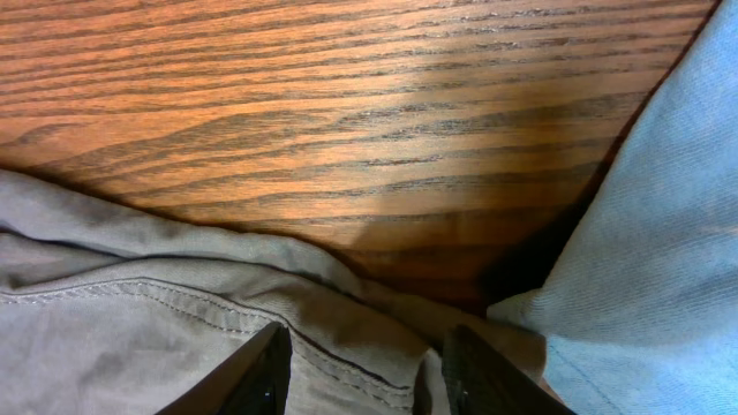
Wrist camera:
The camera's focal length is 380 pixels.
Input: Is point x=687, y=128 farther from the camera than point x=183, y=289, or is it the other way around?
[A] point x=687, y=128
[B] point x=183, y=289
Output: B
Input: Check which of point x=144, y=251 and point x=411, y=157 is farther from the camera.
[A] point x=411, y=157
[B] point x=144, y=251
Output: B
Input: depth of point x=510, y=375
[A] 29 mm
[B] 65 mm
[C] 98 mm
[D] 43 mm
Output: B
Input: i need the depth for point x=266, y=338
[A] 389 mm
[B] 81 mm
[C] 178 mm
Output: B
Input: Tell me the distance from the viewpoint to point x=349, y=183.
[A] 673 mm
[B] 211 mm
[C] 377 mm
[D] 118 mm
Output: D
